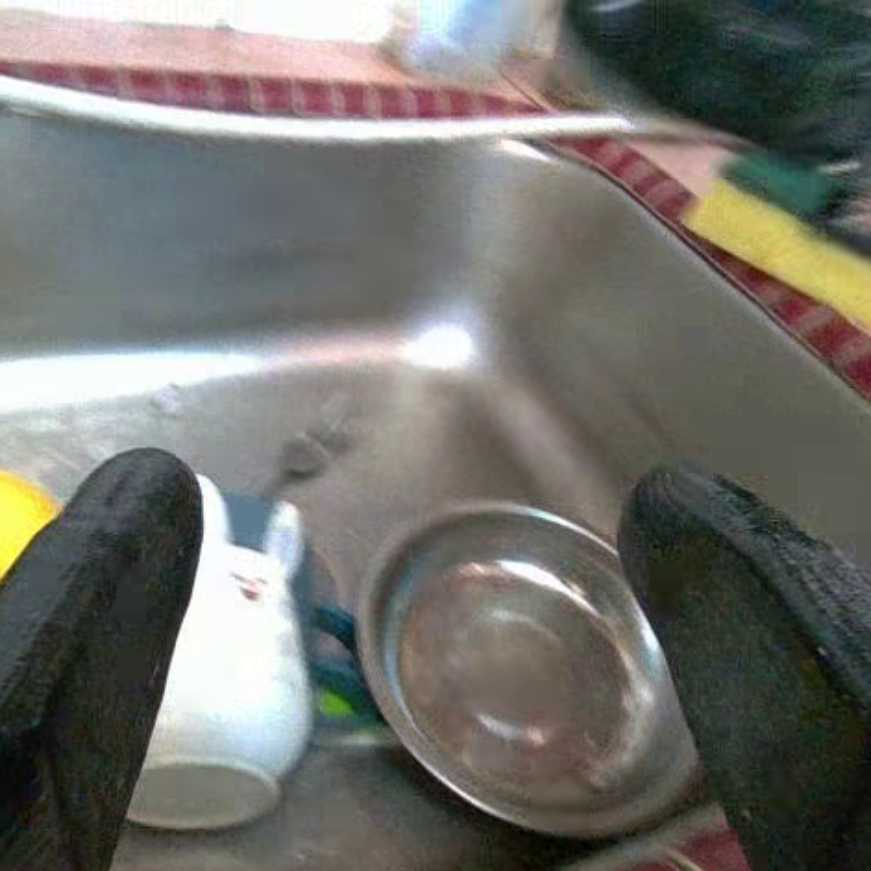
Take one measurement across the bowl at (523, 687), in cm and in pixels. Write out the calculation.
True span: about 14.0 cm
Edges: (440, 514), (595, 837)
Apparent span = sqrt((595 - 440)^2 + (837 - 514)^2) = 358 px
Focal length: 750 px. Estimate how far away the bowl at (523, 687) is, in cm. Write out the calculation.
Depth = focal length * true span / apparent span = 750 * 14.0 / 358 = 29.3 cm
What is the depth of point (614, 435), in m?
0.379
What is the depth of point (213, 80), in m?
0.331
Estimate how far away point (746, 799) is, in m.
0.074
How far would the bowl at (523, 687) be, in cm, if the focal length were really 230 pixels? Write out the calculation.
Depth = focal length * true span / apparent span = 230 * 14.0 / 358 = 9.0 cm
